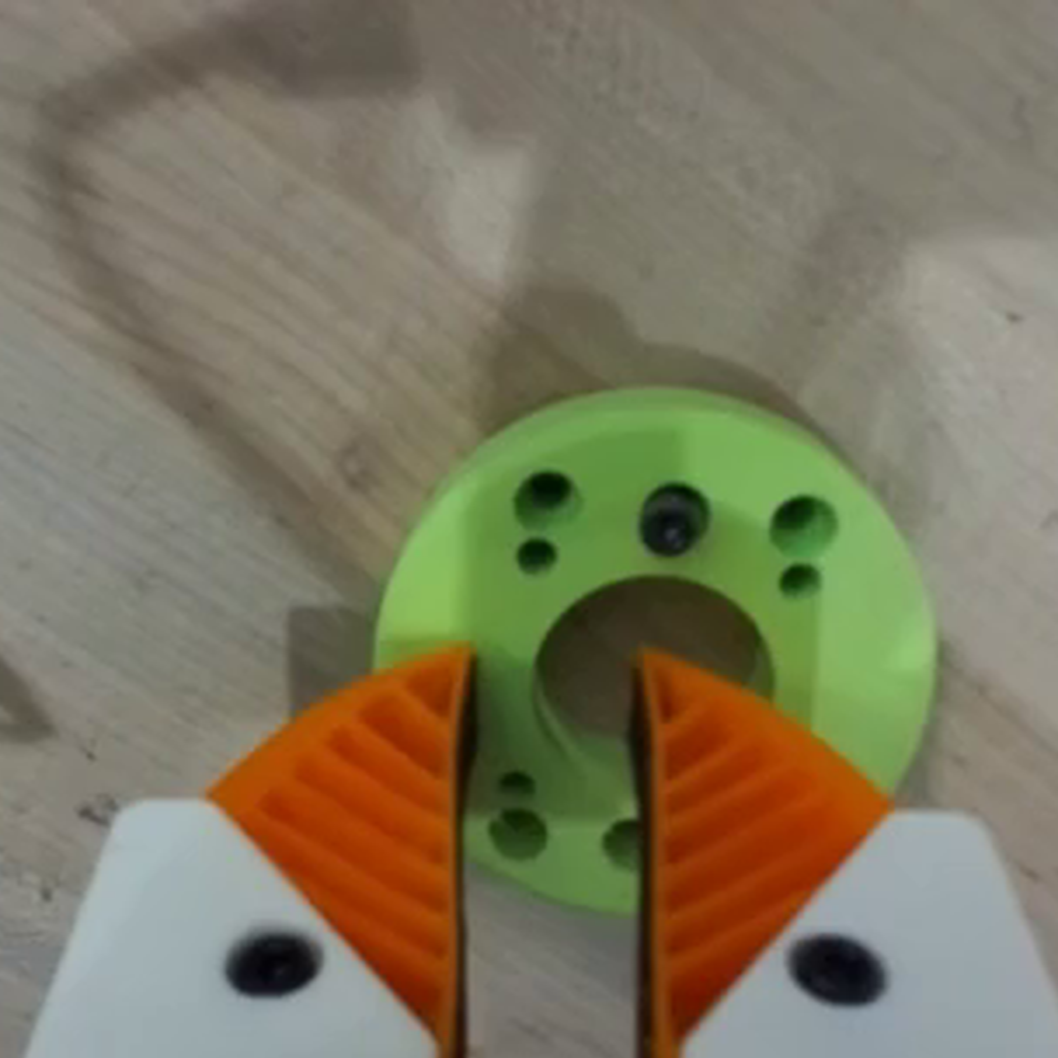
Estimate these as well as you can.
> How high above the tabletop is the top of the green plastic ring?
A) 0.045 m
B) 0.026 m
A
